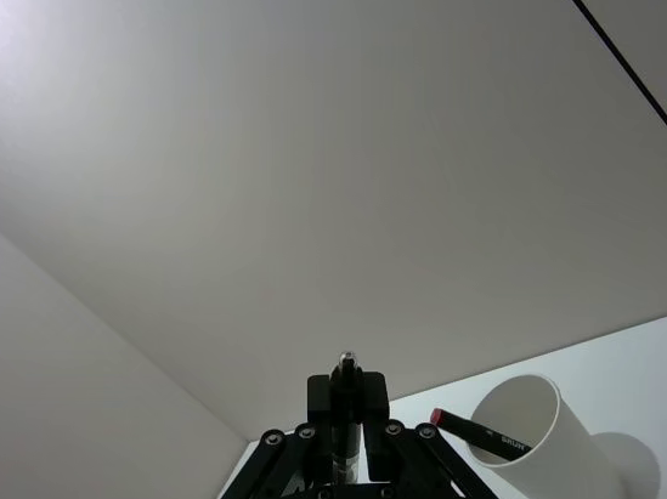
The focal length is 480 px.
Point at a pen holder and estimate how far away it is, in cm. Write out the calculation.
Position in the image: (564, 475)
Edge pixels: (513, 484), (587, 433)
Apparent size = √((587 − 513)² + (484 − 433)²) = 90 px
Actual size ≈ 7.0 cm
Distance = focal length × actual size / apparent size = 480 × 7.0 / 90 = 37.3 cm
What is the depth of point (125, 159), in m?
0.66
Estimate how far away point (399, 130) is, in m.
0.48
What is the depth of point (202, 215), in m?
0.67
